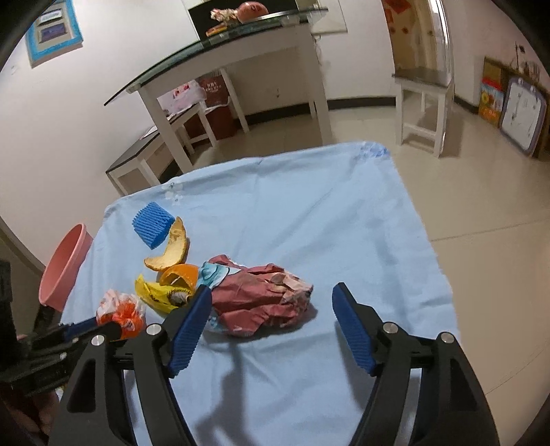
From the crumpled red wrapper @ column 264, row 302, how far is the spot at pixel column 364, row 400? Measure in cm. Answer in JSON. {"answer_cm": 9.3}
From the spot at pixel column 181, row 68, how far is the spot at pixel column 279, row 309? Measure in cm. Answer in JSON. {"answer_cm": 76.9}
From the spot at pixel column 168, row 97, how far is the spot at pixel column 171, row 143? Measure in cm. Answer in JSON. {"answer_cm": 102.2}
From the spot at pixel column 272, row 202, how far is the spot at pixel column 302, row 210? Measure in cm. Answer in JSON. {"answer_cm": 3.9}
